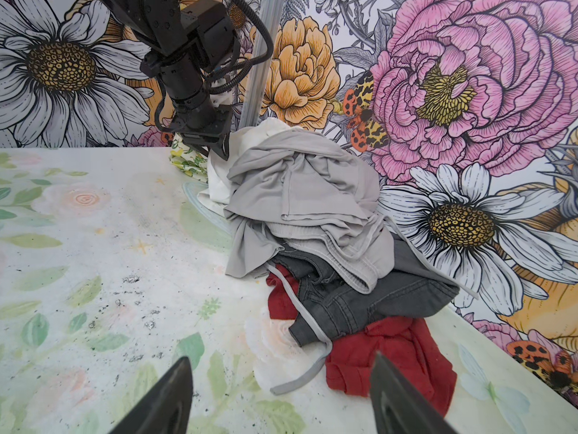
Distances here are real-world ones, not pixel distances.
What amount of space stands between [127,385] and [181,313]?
8.5cm

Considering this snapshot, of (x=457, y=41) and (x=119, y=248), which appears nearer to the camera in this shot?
(x=119, y=248)

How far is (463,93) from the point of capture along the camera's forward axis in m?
0.445

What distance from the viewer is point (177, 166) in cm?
53.1

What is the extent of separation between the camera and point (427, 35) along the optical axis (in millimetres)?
468

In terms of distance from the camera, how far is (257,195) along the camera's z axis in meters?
0.420

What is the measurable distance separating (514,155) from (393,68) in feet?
0.868

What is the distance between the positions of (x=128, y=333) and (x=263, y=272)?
0.620ft

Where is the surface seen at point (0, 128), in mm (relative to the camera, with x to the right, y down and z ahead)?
(-536, -155, 444)

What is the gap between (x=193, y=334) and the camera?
0.277 meters

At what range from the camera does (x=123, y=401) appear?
210mm

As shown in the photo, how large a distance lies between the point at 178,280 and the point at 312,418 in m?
0.226

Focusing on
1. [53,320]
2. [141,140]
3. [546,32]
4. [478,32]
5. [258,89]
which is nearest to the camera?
[53,320]

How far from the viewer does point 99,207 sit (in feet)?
1.263

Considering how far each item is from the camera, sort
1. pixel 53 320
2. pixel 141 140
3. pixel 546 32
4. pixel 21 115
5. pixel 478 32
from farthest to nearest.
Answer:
1. pixel 141 140
2. pixel 21 115
3. pixel 478 32
4. pixel 546 32
5. pixel 53 320

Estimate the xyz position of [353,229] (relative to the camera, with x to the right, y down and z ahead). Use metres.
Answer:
(0.096, 0.019, 0.367)

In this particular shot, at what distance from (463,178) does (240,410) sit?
1.637ft

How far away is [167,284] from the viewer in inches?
12.43

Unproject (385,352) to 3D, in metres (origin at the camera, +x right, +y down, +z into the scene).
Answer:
(0.126, 0.166, 0.315)

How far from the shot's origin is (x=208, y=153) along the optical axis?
0.480 metres

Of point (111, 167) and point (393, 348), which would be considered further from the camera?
point (111, 167)

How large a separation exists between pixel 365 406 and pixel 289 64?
0.727 m

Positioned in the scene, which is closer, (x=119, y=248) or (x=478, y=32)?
(x=119, y=248)
